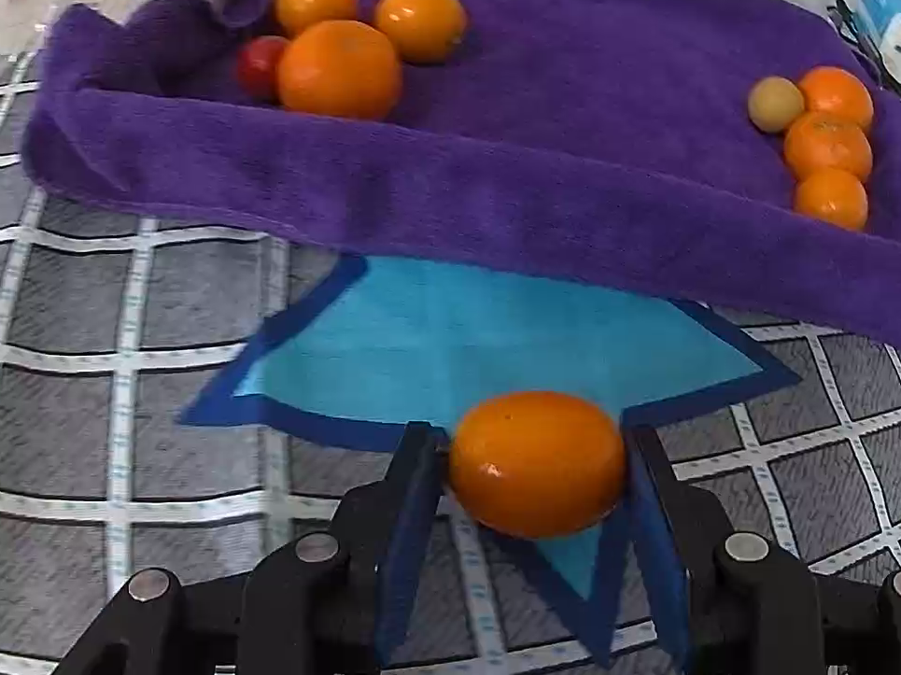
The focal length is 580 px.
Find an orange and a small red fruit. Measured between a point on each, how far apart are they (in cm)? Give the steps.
Orange: pixel (536, 459), depth ≈ 10.4 cm
Small red fruit: pixel (260, 55), depth ≈ 16.3 cm
Offset across the image ≈ 14.2 cm
Depth offset = 16.3 - 10.4 = 5.9 cm
Distance = √(offset across the image² + depth offset²) = √(14.2² + 5.9²) = 15.4 cm
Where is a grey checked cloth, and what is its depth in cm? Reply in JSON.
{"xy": [37, 299], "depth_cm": 11.5}
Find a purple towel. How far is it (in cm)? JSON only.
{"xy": [603, 189], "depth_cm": 14.7}
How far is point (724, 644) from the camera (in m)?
0.063
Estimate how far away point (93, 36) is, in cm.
11.8
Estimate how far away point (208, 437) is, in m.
0.115
